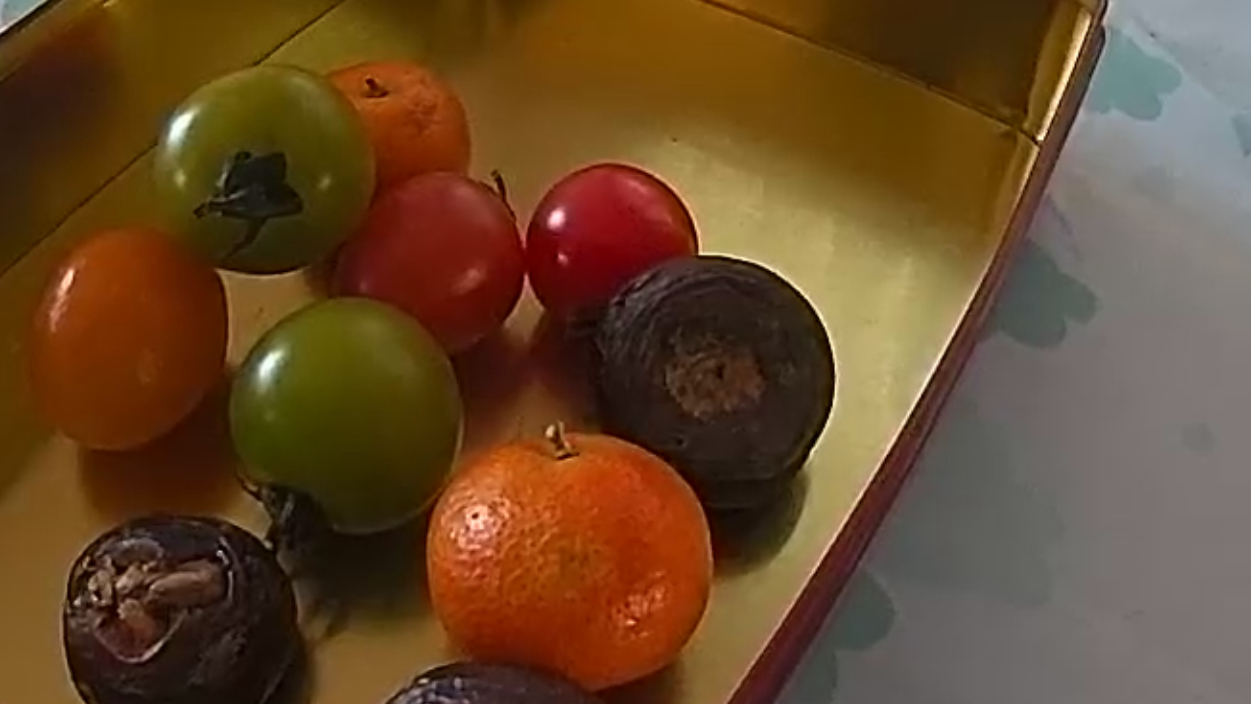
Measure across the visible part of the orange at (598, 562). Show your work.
Physical size ~ 3.9 cm
Edge pixels: (432, 515), (710, 595)
Size in the image = sqrt((710 - 432)**2 + (595 - 515)**2) = 289 px
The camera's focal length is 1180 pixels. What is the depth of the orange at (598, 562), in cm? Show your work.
Distance = focal length * physical size / size in the image = 1180 * 3.9 / 289 = 15.9 cm
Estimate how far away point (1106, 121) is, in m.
0.258
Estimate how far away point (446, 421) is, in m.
0.176
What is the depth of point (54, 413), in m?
0.190
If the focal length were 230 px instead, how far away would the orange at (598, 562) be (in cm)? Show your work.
Distance = focal length * physical size / size in the image = 230 * 3.9 / 289 = 3.1 cm
